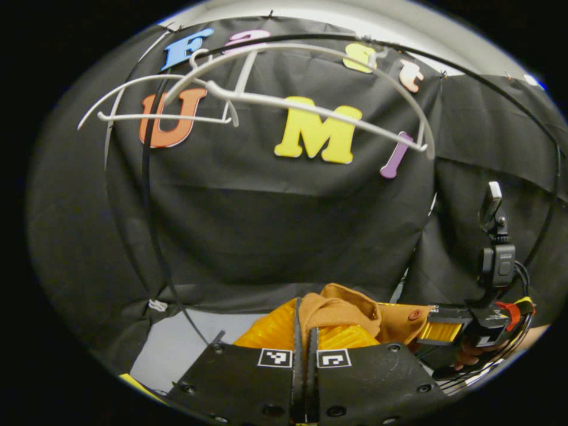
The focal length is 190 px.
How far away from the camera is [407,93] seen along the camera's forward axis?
6.22 inches

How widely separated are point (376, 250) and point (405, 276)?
453mm

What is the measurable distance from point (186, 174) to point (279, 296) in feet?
3.00

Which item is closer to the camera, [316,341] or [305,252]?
[316,341]

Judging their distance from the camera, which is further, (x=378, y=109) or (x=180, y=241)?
(x=180, y=241)

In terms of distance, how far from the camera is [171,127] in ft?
1.93

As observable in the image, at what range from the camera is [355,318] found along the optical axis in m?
0.10

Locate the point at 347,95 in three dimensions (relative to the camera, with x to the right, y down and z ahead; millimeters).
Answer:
(240, -553, 605)

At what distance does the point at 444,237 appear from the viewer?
0.72m

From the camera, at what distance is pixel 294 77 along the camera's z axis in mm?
581

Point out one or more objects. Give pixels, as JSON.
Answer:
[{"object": "bare white plastic hangers", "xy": [266, 99]}]

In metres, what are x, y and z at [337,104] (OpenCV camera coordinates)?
(0.197, -0.498, 0.621)

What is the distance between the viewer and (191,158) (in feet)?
2.12

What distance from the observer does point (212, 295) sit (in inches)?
38.81

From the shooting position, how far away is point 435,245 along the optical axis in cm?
75.9

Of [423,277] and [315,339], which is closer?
[315,339]

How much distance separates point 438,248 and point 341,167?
72.6 centimetres

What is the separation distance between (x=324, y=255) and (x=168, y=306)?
113.3 cm
